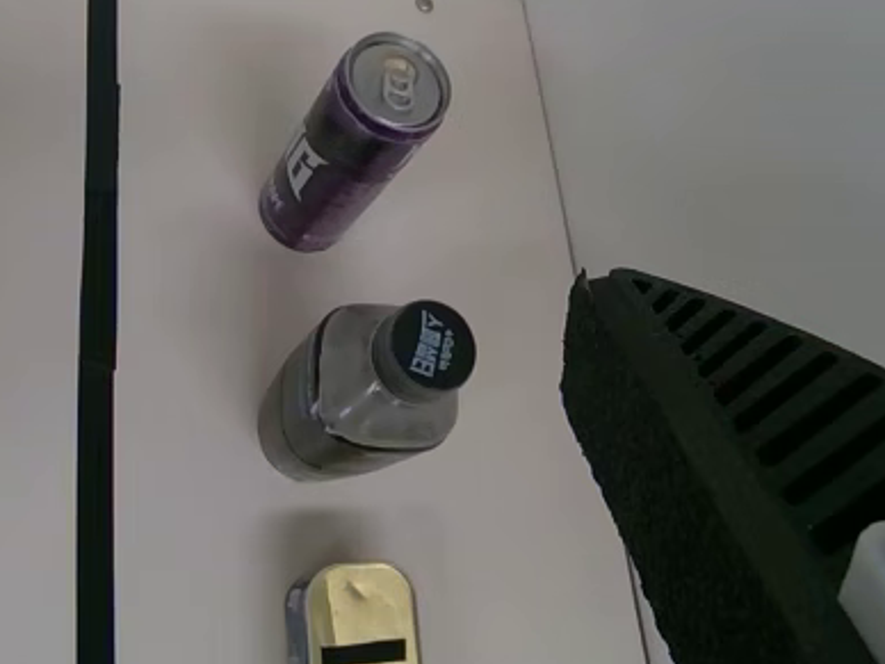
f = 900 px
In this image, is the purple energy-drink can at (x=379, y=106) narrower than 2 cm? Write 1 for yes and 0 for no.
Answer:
0
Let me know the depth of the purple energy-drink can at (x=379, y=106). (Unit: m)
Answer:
Approx. 0.417 m
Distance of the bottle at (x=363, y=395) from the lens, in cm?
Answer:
Approx. 37.8 cm
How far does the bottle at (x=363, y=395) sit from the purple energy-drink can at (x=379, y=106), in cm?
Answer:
Approx. 13.4 cm
